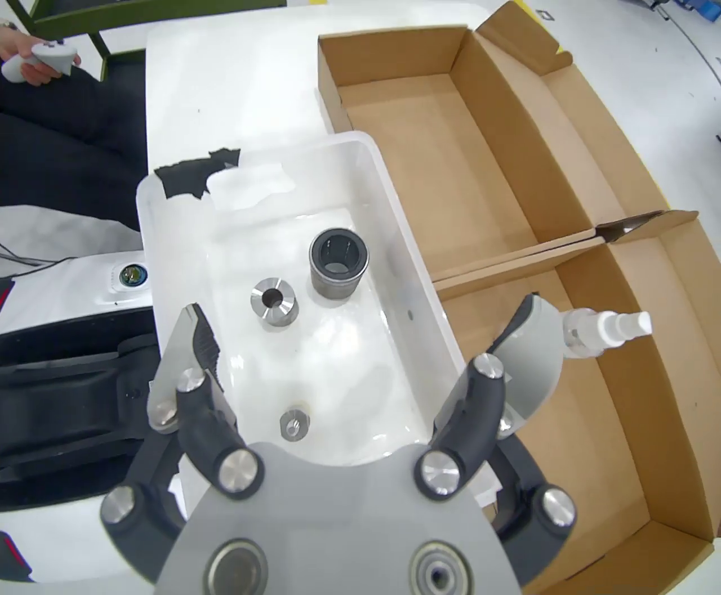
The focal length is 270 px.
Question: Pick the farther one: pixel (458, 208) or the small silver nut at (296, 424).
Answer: pixel (458, 208)

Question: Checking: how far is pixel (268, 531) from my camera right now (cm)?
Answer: 4.9 cm

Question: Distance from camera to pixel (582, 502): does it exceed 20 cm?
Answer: yes

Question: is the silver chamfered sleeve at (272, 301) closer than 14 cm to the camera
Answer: no

